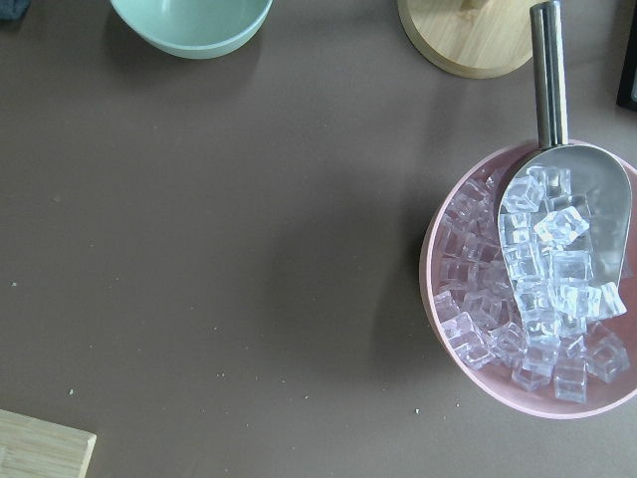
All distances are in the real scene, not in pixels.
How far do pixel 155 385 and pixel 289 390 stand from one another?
111mm

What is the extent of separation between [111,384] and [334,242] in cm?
22.1

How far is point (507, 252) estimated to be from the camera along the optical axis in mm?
332

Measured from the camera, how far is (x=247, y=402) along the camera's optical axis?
1.280ft

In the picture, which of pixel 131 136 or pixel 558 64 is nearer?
pixel 558 64

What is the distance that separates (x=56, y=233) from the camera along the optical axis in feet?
1.26

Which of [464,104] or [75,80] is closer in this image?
[75,80]

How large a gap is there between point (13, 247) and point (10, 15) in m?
0.20

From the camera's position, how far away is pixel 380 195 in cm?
41.9

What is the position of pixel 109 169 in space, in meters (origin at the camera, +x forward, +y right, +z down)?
(0.394, -0.180, -0.058)

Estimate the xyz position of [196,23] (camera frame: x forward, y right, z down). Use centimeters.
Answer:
(40.9, -11.0, -19.1)

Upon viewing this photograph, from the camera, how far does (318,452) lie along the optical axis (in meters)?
0.39

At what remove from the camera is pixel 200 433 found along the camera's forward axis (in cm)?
38.3

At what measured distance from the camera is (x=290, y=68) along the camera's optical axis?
42.1 centimetres

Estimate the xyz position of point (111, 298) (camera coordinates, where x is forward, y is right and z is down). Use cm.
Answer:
(38.5, -17.4, 5.1)

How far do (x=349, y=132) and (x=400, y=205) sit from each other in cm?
8.1

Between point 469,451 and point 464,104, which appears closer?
point 469,451

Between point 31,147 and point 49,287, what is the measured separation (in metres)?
0.12

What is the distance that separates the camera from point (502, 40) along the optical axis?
0.43m

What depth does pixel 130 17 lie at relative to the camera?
36.3 cm

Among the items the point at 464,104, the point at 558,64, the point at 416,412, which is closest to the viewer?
the point at 558,64

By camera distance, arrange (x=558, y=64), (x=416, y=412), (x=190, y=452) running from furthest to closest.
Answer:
(x=416, y=412), (x=190, y=452), (x=558, y=64)

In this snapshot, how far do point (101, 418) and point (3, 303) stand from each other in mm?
124
